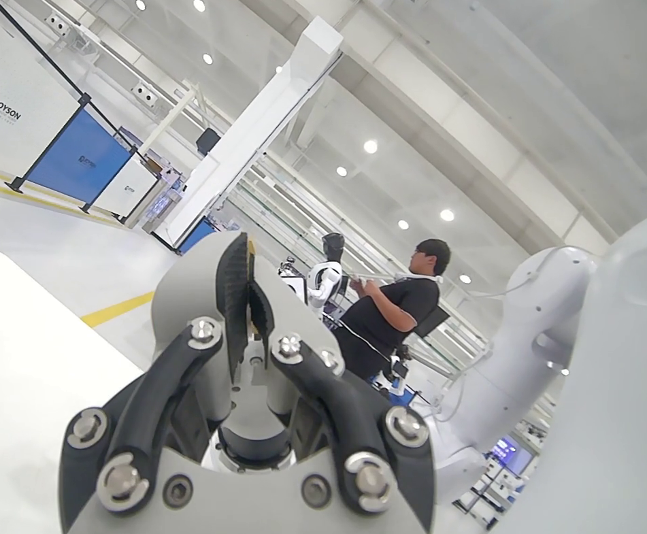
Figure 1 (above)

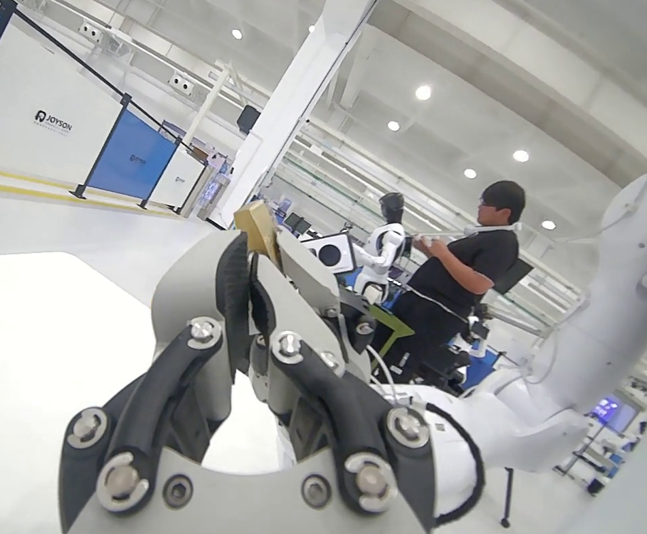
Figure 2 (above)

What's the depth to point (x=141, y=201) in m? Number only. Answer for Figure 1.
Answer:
5.00
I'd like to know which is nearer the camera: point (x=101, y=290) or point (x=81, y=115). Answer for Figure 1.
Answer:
point (x=101, y=290)
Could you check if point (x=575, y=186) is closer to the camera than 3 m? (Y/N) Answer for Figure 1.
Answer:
N
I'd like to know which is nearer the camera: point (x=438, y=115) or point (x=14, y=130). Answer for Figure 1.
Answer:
point (x=14, y=130)
